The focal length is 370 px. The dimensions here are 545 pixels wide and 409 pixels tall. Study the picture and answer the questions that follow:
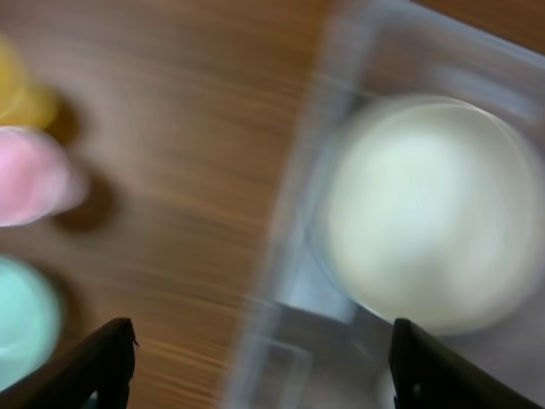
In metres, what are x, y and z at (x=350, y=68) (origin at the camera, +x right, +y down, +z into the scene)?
(0.084, -0.146, 0.399)

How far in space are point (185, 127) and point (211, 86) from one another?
0.166 ft

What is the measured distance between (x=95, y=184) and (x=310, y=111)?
232mm

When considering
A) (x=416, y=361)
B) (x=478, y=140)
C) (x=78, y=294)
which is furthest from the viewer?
(x=78, y=294)

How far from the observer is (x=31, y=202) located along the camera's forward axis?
0.33 metres

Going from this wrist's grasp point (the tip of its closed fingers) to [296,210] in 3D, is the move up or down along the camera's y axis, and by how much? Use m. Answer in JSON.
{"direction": "up", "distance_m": 0.027}

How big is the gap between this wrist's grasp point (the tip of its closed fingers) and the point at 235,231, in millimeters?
286

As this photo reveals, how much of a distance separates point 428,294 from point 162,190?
0.935ft

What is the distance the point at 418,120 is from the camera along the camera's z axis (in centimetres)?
32.7

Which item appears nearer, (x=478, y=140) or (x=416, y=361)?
(x=416, y=361)

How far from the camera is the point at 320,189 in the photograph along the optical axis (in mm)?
391

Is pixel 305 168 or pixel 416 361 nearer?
pixel 416 361

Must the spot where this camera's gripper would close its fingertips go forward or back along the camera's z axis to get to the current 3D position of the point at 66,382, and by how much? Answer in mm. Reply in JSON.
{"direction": "back", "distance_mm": 32}

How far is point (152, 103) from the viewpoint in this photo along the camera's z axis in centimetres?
37.3

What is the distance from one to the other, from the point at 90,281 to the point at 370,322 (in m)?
0.29

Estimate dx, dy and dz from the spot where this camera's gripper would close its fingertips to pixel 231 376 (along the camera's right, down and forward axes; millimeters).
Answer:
(-39, 142, 279)

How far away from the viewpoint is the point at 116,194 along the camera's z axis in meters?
0.37

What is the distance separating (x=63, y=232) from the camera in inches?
14.13

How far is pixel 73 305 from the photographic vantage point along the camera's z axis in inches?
14.09

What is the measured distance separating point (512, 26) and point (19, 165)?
0.54m

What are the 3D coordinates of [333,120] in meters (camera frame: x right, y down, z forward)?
(0.065, -0.089, 0.395)

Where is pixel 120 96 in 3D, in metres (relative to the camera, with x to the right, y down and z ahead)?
(-0.154, -0.110, 0.370)

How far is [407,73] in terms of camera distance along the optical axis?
1.331 ft

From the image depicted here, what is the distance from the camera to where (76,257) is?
1.180 ft

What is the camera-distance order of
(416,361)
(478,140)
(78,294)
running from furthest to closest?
(78,294)
(478,140)
(416,361)

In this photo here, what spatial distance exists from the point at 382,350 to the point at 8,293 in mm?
383

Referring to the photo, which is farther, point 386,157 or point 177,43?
point 177,43
